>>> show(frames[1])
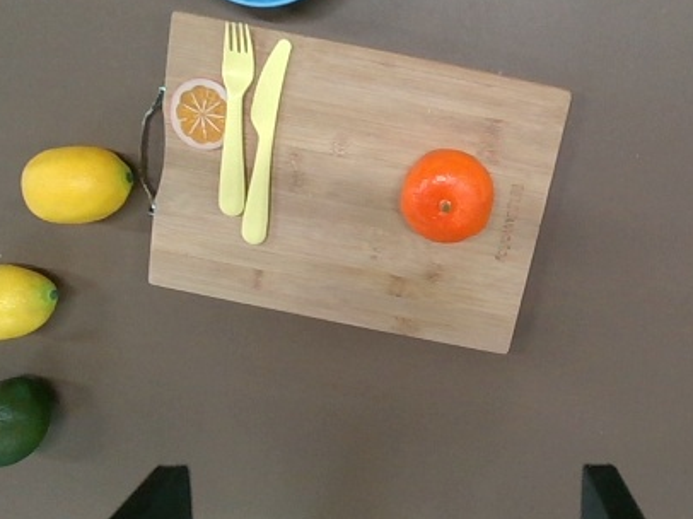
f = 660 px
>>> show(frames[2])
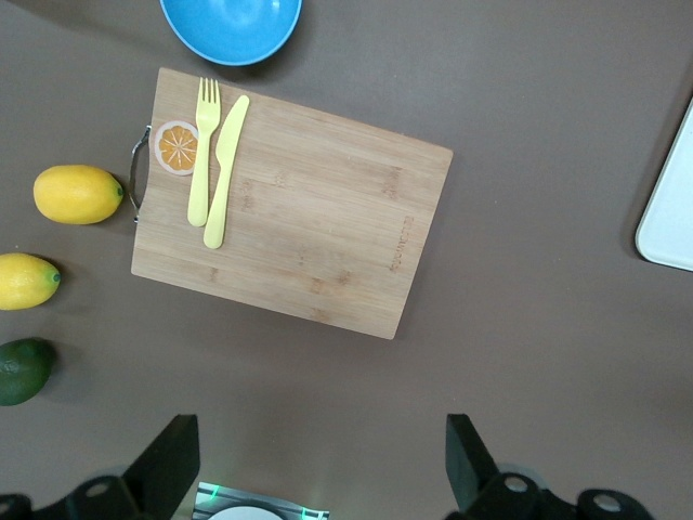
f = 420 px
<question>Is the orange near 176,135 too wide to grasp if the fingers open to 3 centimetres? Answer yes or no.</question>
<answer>yes</answer>
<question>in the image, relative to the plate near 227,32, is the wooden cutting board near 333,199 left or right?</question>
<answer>right</answer>
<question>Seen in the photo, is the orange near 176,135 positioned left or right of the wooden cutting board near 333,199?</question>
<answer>left</answer>
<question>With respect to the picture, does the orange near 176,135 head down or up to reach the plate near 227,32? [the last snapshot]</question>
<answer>up</answer>
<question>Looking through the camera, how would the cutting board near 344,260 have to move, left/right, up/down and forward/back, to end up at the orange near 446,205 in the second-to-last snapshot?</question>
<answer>right by 8.7 centimetres, up by 4.5 centimetres, back by 7.6 centimetres</answer>
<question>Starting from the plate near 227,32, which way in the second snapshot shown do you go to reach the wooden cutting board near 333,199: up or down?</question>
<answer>down</answer>
